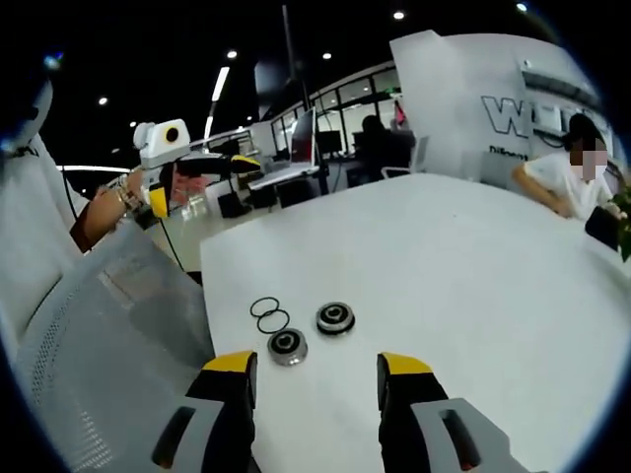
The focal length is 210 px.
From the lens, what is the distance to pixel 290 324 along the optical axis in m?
0.248

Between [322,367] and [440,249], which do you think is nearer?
[322,367]

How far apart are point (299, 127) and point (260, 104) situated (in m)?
0.244

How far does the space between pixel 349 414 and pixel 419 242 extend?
327mm

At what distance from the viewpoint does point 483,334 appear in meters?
0.168

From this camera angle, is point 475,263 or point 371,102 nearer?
point 475,263

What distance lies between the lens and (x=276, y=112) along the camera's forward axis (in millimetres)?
4531

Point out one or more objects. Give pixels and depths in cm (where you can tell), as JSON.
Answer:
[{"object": "rings", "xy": [268, 313]}, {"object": "wheels", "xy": [288, 345], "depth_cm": 19.6}]

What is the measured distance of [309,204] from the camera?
0.712 m

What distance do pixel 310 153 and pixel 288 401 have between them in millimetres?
759

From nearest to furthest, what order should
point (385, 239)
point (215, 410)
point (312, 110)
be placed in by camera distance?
1. point (215, 410)
2. point (385, 239)
3. point (312, 110)

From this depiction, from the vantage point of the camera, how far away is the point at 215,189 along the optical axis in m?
3.298

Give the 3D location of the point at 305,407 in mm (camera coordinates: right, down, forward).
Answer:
(-12, 141, 150)

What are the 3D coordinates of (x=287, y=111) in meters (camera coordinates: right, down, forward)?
(-0.767, -3.539, 4.347)

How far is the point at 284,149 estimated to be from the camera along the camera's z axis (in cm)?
495.8

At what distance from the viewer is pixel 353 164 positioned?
203.9 cm

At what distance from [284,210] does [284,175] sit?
0.436 ft

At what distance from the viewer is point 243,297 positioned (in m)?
0.311
